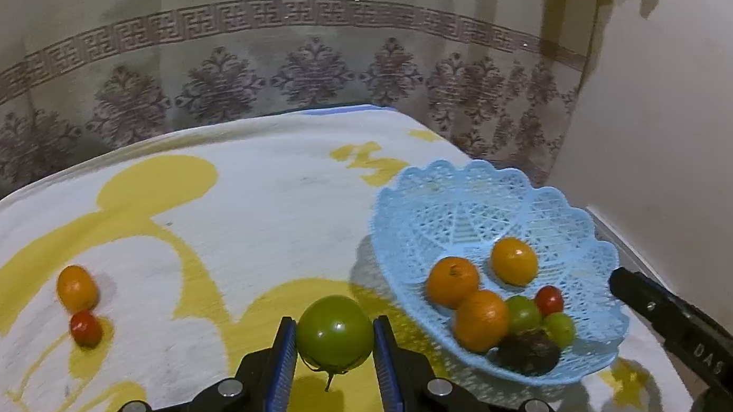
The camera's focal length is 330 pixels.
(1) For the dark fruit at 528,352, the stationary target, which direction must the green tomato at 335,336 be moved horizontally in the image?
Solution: right
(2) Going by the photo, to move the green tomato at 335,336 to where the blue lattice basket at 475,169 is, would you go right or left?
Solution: right
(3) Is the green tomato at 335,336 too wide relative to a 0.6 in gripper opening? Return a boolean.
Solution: True
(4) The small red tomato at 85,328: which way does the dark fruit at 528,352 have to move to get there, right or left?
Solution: left
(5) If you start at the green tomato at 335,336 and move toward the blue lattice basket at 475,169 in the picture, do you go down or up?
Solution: up
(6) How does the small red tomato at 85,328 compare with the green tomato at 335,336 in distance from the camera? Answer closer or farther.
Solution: farther
